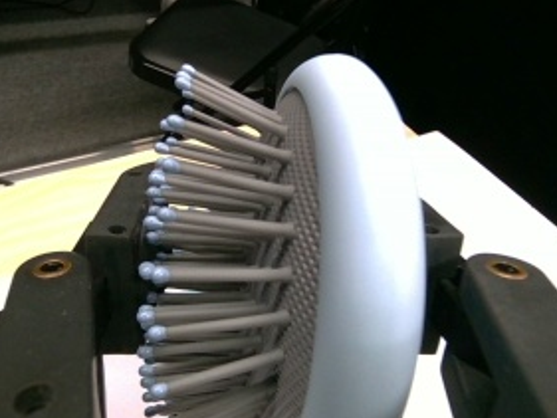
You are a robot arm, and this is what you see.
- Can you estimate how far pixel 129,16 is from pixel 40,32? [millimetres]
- 375 mm
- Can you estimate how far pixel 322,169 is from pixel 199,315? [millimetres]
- 35 mm
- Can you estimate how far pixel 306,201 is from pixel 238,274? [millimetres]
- 18 mm
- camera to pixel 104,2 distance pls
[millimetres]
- 1742 mm
